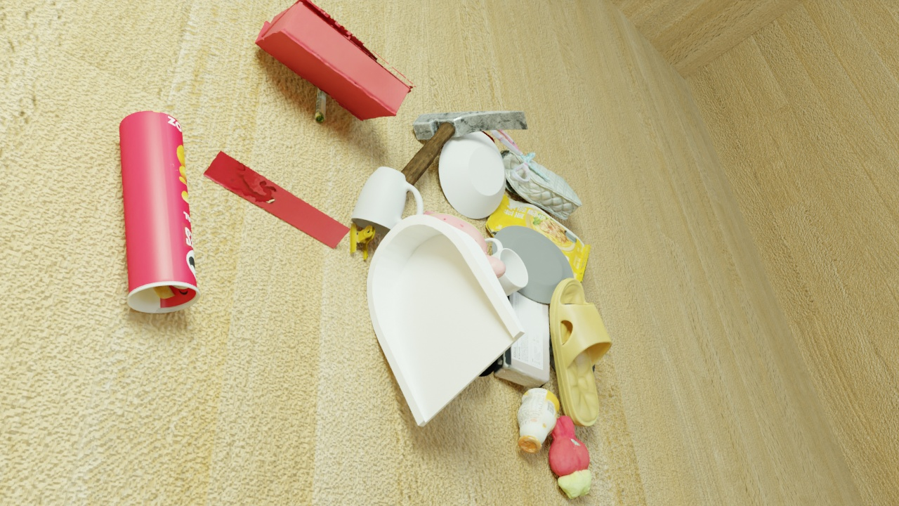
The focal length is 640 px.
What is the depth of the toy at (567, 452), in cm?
106.6
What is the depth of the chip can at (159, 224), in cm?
70.7
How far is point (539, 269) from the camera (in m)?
1.196
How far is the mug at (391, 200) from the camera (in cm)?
96.5
